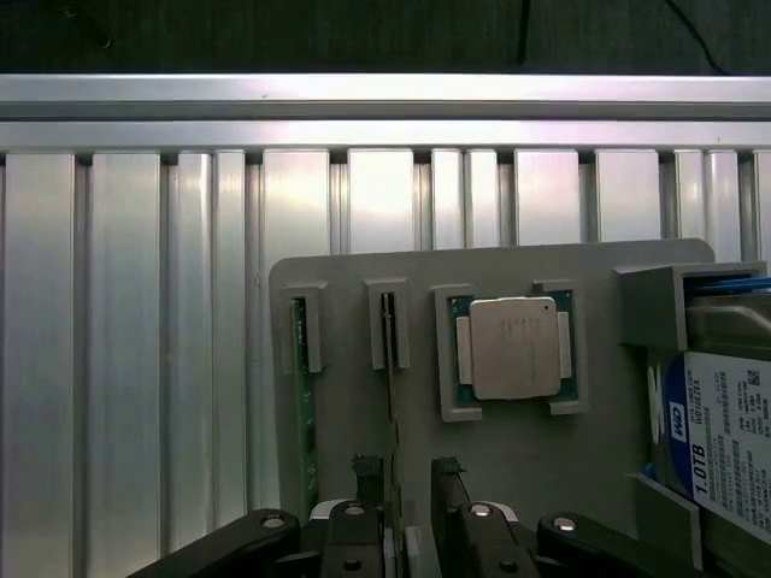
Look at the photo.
> What's the grasp width for the square silver processor chip? Give it in inches. Just the number.
1.5
